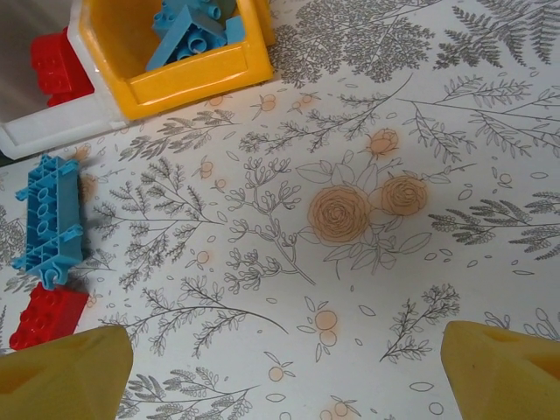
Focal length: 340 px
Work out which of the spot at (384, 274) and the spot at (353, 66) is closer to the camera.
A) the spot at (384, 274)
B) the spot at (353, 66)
A
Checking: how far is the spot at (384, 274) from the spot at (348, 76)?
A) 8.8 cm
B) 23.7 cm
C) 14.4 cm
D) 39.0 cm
C
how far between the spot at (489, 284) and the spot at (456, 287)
1.6 cm
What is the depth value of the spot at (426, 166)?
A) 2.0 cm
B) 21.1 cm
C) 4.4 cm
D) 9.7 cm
B
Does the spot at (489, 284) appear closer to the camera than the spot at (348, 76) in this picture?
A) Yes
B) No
A
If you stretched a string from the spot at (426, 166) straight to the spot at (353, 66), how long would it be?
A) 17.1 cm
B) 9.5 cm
B
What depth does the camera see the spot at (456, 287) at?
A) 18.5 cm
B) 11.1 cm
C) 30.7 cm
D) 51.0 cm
A
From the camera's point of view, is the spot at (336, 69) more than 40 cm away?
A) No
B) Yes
A
